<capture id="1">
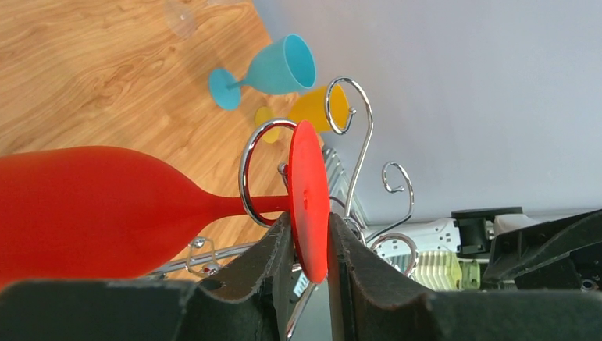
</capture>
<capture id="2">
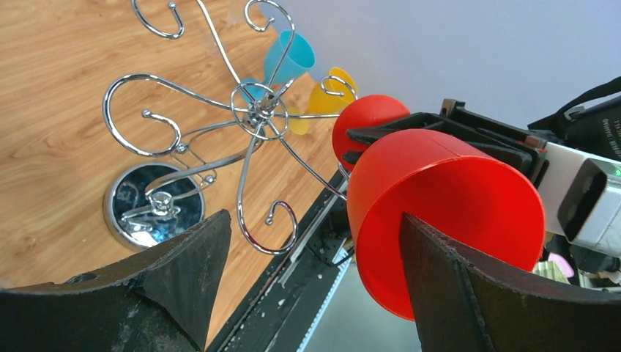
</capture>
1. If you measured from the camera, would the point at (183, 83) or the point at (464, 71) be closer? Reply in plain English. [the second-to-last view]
The point at (183, 83), I think.
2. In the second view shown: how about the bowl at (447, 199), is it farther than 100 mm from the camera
Yes
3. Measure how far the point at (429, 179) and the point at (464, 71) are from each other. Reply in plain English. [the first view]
approx 296 mm
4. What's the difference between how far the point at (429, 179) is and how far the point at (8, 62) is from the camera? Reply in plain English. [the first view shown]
508 mm more distance.
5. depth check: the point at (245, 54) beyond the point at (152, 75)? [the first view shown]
Yes
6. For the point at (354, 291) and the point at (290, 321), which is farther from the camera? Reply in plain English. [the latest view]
The point at (354, 291) is further.
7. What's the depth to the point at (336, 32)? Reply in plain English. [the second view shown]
Estimated at 806 mm.
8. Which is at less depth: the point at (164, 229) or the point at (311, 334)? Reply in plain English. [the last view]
The nearer one is the point at (164, 229).
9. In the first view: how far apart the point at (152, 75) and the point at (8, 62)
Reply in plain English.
165 mm or so.
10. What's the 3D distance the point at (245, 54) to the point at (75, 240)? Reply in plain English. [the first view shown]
approx 582 mm
